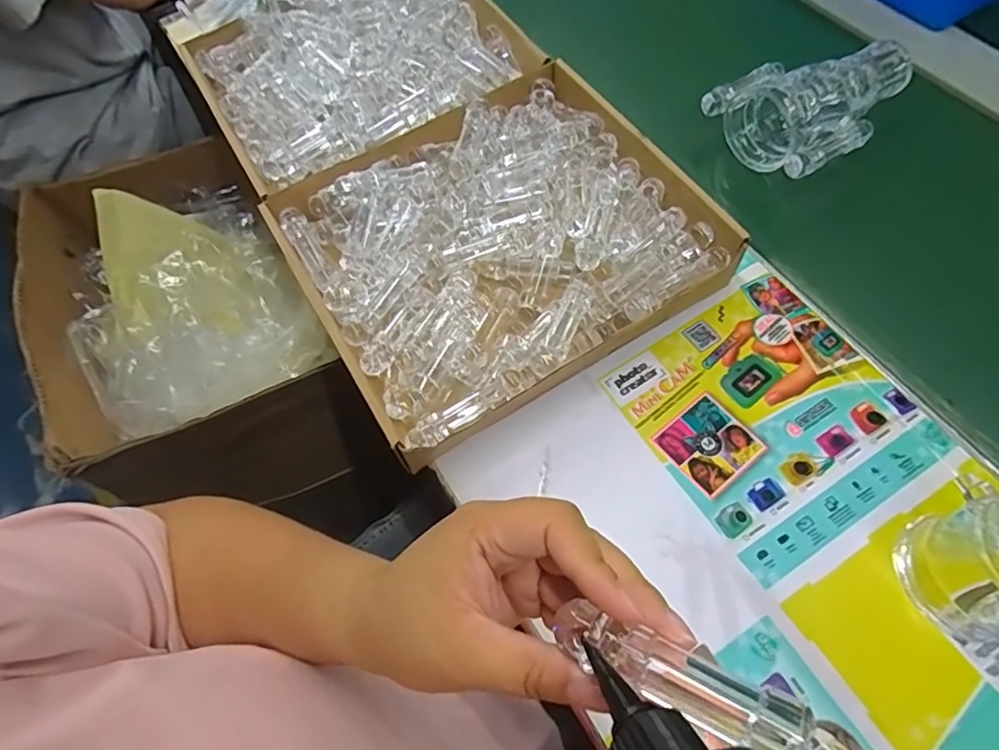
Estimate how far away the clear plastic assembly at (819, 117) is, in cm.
55.6
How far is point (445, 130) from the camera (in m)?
0.47
